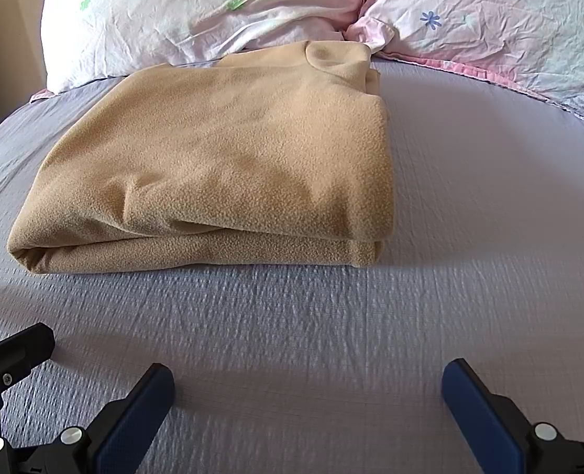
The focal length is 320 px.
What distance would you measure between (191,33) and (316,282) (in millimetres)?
387

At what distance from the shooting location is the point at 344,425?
96 millimetres

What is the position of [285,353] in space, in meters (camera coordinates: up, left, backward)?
(-0.044, 0.003, -0.116)

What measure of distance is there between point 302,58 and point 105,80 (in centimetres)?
36.0

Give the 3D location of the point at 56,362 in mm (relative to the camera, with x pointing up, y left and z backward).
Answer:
(-55, 114, -115)

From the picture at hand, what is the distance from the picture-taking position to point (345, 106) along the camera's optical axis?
0.131 m

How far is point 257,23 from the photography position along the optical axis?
341mm

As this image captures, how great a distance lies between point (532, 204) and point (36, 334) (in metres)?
0.292

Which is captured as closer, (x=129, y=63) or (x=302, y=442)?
(x=302, y=442)

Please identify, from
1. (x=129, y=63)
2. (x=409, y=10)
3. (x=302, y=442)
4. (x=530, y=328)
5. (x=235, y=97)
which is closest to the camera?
(x=302, y=442)

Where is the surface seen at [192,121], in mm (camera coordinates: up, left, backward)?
(62, 52, -158)

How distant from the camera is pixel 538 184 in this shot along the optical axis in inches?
7.38

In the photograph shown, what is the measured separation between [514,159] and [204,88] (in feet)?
0.764

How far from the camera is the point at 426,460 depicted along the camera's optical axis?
0.275 feet

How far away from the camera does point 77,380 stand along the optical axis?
0.358 ft

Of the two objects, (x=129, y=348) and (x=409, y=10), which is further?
(x=409, y=10)

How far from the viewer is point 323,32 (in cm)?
34.8

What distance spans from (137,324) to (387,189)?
0.116 metres

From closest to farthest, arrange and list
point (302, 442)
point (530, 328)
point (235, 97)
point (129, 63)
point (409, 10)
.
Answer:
point (302, 442)
point (530, 328)
point (235, 97)
point (409, 10)
point (129, 63)

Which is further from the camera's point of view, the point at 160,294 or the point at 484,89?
the point at 484,89

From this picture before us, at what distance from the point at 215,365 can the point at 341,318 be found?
53 millimetres

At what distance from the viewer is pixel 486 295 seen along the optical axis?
128mm

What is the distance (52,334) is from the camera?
0.119m
